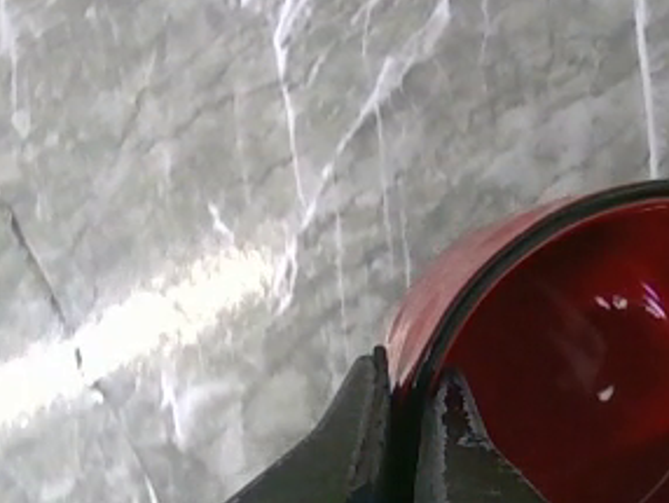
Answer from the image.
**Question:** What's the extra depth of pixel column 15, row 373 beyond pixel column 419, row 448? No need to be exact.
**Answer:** 0.17 metres

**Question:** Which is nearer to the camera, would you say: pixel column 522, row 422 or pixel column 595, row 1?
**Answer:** Pixel column 522, row 422

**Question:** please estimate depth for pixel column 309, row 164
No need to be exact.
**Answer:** 0.27 metres

